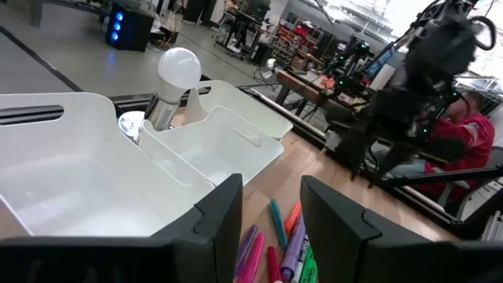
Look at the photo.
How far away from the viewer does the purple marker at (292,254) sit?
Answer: 32 cm.
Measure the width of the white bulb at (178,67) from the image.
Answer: 5 cm.
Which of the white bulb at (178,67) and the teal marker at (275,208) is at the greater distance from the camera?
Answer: The teal marker.
